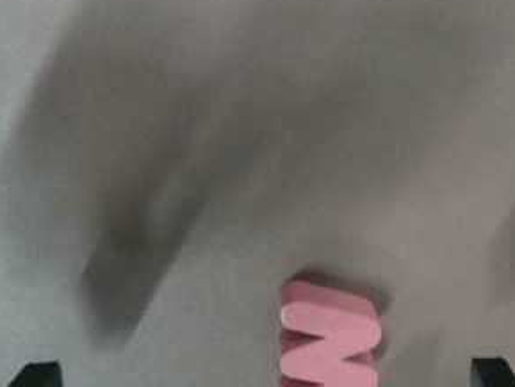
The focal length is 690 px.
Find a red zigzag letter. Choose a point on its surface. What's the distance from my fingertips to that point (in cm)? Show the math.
Where the fingertips would meet: pixel (268, 370), depth ≈ 16.4 cm
Red zigzag letter: pixel (332, 334), depth ≈ 15.9 cm
Ahead = object depth − fingertip depth = 15.9 − 16.4 = -0.5 cm
Right of the fingertips ≈ 1.5 cm
Down from the fingertips ≈ -1.0 cm
Distance = √(ahead² + right² + down²) = √((-0.5)² + 1.5² + (-1.0)²) = 1.9 cm
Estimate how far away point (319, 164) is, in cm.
15.2
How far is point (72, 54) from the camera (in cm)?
13.6
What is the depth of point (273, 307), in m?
0.164
